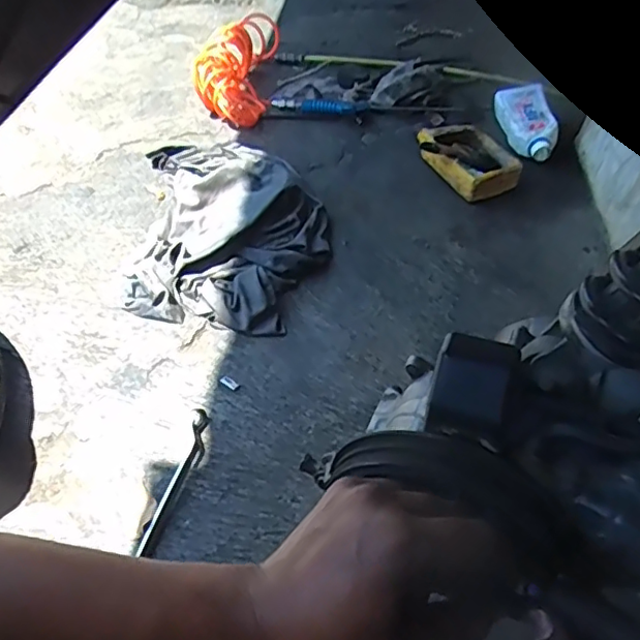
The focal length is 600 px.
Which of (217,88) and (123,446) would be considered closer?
(123,446)

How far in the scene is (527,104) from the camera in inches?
48.30

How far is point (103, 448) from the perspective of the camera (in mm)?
715

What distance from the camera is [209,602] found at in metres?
0.262

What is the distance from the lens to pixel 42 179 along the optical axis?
3.464 ft

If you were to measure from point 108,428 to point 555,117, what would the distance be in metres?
1.033

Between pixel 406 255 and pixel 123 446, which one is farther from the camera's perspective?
pixel 406 255

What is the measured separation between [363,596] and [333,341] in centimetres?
59.3

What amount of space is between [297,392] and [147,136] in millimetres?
697

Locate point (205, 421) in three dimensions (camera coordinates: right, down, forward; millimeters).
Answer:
(-141, 125, 742)

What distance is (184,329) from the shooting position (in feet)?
2.770

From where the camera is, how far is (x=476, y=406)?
0.308 m

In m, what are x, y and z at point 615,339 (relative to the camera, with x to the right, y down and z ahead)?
(0.143, 0.010, 0.292)

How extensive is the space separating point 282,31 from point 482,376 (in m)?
1.488

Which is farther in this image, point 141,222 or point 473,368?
point 141,222

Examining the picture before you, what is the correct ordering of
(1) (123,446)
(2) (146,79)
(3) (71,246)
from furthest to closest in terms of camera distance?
1. (2) (146,79)
2. (3) (71,246)
3. (1) (123,446)

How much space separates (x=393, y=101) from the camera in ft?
4.140

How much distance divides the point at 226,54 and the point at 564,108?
2.386 feet

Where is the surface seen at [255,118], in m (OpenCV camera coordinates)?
(-0.132, -0.416, 1.246)

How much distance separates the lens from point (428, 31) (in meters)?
1.639

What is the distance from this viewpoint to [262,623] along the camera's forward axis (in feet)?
0.859

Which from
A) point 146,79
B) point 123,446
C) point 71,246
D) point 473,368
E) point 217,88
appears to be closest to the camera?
point 473,368

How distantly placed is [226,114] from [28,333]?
2.129 ft
